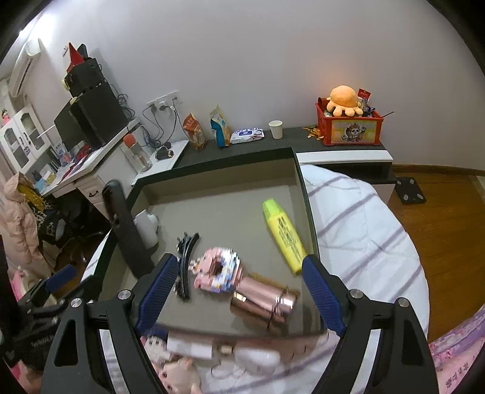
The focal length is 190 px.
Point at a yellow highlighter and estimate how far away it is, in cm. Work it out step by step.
Pixel: (283, 232)
Endpoints: (275, 240), (295, 230)
Size in pixels = √((295 − 275)² + (240 − 230)²) = 22 px
Real size ≈ 2.6 cm
Depth = focal length × real size / size in pixels = 190 × 2.6 / 22 = 22.5 cm
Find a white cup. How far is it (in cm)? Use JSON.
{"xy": [275, 125], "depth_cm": 91.8}
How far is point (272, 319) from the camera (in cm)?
12.9
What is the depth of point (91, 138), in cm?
82.0
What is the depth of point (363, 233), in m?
0.193
